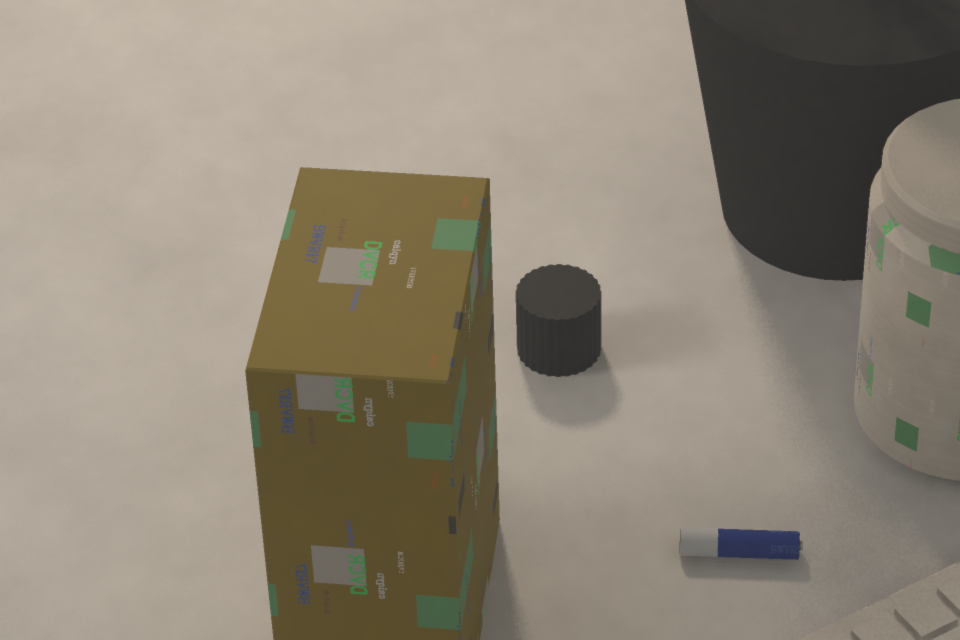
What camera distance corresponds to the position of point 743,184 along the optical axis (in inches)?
47.21

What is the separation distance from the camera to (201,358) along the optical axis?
3.902 feet

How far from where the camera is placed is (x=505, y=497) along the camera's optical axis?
3.694ft

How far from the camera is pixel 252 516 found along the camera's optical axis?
112.2 cm

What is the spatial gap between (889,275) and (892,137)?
0.165ft

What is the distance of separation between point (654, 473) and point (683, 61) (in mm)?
263

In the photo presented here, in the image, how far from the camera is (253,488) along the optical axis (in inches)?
44.61

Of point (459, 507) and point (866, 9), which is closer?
point (459, 507)

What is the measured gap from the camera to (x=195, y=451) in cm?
114.9

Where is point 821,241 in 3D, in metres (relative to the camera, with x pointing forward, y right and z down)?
(1.198, 0.138, -0.032)

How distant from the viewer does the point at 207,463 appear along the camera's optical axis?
3.753 feet

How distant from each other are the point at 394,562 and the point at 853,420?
243 mm

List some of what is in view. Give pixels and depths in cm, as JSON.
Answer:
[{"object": "cap", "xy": [558, 320], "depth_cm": 115.6}]

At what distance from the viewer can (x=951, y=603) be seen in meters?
1.06

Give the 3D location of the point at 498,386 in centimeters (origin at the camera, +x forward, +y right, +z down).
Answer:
(117.3, 0.7, 2.6)

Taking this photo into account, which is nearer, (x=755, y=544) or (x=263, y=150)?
(x=755, y=544)

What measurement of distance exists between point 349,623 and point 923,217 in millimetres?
248

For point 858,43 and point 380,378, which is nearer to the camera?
point 380,378
